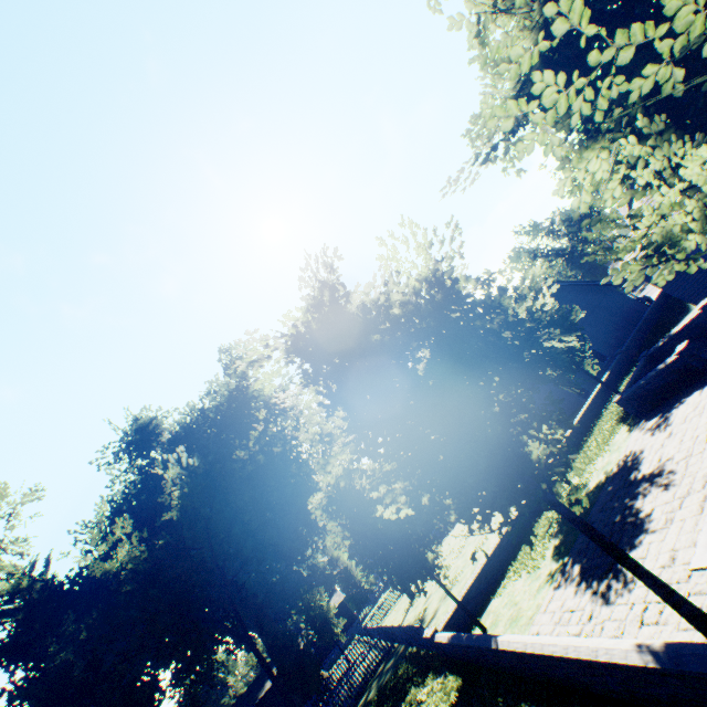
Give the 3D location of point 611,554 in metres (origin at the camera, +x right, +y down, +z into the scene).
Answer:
(3.95, 3.07, 5.42)

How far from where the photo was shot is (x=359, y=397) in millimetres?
6453

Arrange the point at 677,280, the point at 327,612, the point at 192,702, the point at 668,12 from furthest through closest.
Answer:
the point at 327,612 > the point at 192,702 > the point at 677,280 > the point at 668,12

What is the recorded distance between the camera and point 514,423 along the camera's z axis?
228 inches

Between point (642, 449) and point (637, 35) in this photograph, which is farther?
point (642, 449)

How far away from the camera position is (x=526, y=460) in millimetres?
6035

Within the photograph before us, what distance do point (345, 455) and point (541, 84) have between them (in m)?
5.38

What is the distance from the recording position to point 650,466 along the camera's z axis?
10188mm

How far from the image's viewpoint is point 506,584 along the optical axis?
13.4m

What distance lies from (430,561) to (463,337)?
453 inches

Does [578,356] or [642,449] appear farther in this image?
[578,356]

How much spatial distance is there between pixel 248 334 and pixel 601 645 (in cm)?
746

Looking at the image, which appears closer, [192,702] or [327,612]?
[192,702]

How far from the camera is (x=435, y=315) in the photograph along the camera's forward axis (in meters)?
6.05

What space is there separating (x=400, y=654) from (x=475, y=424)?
21.1 metres

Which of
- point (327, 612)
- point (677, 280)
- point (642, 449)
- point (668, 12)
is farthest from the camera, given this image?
point (327, 612)

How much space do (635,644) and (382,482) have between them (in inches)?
157

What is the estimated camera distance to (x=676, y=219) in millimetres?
1654

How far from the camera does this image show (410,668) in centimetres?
1606

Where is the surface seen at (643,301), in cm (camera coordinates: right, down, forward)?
(2398, -434, 2923)

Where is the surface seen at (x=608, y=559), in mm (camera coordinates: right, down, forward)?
(6213, 5027, 8625)

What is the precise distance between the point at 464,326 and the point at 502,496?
2.87m

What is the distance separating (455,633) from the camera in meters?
11.4
